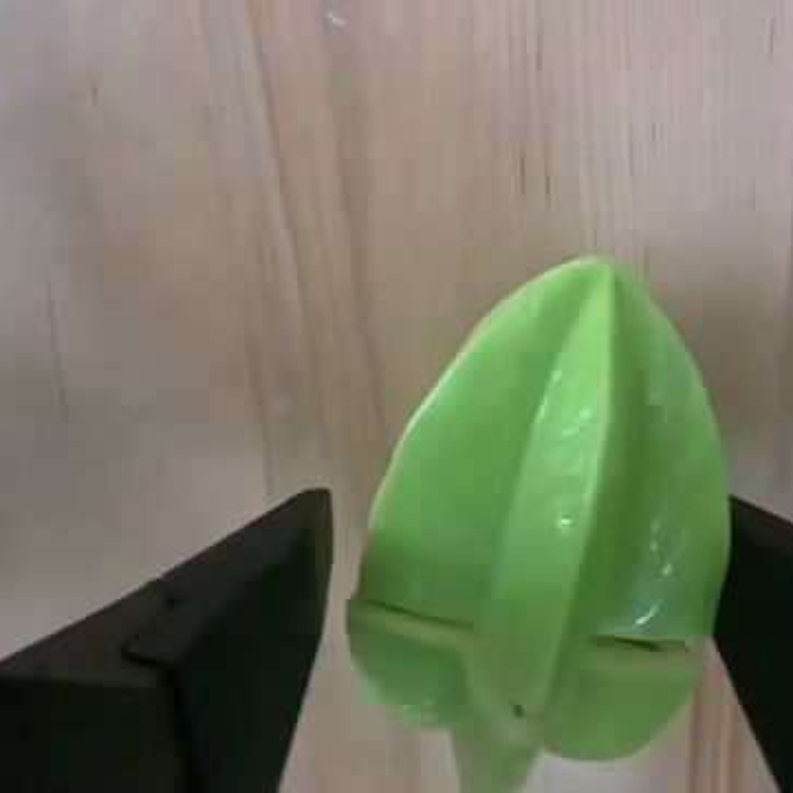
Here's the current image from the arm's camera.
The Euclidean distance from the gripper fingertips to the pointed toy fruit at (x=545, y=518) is 2.5 cm.
